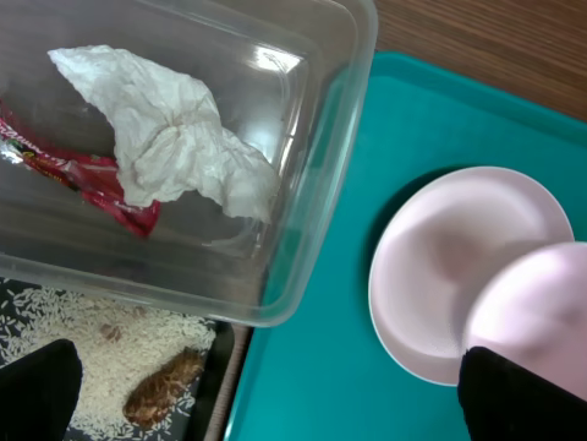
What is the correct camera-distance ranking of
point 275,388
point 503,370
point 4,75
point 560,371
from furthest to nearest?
point 275,388, point 560,371, point 4,75, point 503,370

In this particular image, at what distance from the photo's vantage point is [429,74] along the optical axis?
12.27 inches

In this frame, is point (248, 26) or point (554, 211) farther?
point (554, 211)

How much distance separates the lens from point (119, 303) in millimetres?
298

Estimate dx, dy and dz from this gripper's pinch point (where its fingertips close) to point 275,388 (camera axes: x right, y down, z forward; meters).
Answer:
(-0.009, 0.110, 0.243)

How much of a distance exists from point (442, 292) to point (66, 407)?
32.0 cm

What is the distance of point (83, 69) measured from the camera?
24.7 cm

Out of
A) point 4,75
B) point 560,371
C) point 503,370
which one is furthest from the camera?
point 560,371

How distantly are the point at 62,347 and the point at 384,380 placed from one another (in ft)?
1.06

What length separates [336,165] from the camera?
21.3 cm

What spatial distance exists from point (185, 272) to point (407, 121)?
0.21 metres

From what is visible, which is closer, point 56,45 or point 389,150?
point 56,45

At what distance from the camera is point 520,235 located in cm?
35.6

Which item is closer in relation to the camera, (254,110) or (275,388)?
(254,110)

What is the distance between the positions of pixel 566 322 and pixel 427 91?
19.7cm

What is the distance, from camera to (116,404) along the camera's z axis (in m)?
0.31

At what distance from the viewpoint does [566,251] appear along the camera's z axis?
262 mm

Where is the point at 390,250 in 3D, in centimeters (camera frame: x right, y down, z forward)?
(7.9, 2.5, 33.1)

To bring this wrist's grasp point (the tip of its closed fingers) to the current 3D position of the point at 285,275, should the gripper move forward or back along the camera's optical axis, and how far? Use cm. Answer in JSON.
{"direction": "forward", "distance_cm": 13.8}

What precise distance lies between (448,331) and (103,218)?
0.996 feet

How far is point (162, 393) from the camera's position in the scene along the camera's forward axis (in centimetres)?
29.5

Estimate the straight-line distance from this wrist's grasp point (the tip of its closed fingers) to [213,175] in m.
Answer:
0.20

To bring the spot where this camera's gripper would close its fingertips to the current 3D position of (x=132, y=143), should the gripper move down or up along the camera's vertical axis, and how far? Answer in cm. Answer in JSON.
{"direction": "up", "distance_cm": 8.3}

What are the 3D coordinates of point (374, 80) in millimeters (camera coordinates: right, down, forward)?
(63, -110, 314)

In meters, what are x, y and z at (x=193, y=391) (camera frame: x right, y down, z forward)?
(-0.083, 0.141, 0.323)

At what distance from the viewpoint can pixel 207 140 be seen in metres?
0.27
